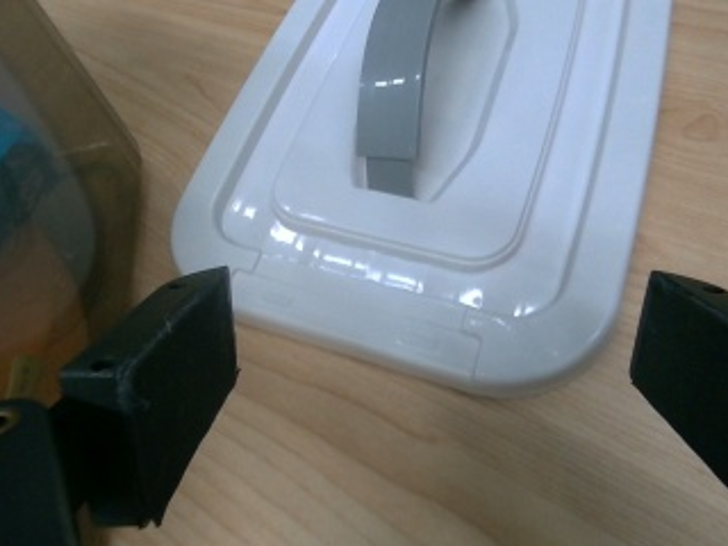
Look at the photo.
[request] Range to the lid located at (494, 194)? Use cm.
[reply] I'd estimate 17.9 cm.
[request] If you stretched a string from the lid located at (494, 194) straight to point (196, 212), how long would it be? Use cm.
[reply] It comes to 11.6 cm.
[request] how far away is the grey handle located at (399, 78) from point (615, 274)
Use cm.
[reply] Roughly 9.8 cm in a straight line.
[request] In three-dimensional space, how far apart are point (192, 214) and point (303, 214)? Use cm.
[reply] Close to 4.5 cm.
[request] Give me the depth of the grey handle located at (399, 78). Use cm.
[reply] 16.9 cm or so.
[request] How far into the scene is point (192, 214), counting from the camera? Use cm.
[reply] 19.8 cm or so.
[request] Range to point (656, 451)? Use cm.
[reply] It's 14.2 cm away.
